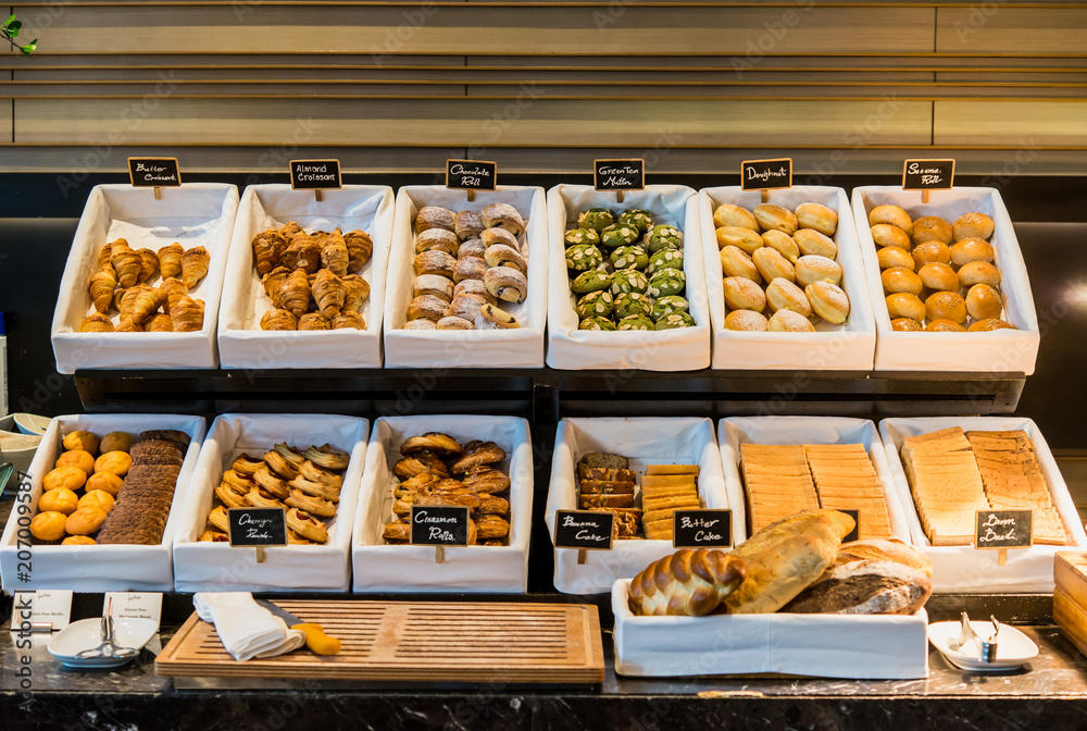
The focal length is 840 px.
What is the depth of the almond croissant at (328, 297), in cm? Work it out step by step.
Endpoints: (319, 270), (339, 313)
True size ~ 17.4 cm
Size in pixels = sqrt((339 - 319)**2 + (313 - 270)**2) = 47 px
Depth = focal length * true size / size in pixels = 840 * 17.4 / 47 = 311.0 cm
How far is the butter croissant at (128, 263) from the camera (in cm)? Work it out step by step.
Endpoints: (116, 239), (134, 285)
True size ~ 18.6 cm
Size in pixels = sqrt((134 - 116)**2 + (285 - 239)**2) = 49 px
Depth = focal length * true size / size in pixels = 840 * 18.6 / 49 = 318.9 cm
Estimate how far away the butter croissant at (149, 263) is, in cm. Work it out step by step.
Endpoints: (145, 248), (146, 283)
True size ~ 13.7 cm
Size in pixels = sqrt((146 - 145)**2 + (283 - 248)**2) = 35 px
Depth = focal length * true size / size in pixels = 840 * 13.7 / 35 = 328.8 cm
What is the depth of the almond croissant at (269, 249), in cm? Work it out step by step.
Endpoints: (269, 228), (269, 272)
True size ~ 16.9 cm
Size in pixels = 272 - 228 = 44 px
Depth = focal length * true size / size in pixels = 840 * 16.9 / 44 = 322.6 cm
